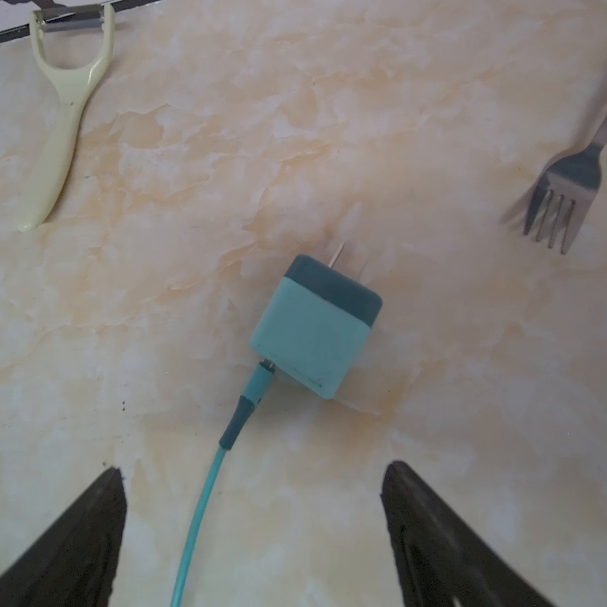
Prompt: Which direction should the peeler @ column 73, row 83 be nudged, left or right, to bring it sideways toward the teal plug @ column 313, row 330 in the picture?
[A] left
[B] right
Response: [B]

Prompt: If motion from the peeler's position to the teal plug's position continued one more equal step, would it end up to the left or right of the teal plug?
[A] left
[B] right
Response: [B]

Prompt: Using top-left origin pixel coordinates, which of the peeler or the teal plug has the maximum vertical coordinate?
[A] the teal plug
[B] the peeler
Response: [A]

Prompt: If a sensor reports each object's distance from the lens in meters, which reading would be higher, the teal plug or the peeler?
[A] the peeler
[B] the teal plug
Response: [A]

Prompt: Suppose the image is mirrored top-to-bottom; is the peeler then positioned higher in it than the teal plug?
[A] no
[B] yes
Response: [A]

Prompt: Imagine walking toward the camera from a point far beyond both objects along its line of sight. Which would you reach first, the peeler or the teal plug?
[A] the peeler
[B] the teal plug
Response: [A]

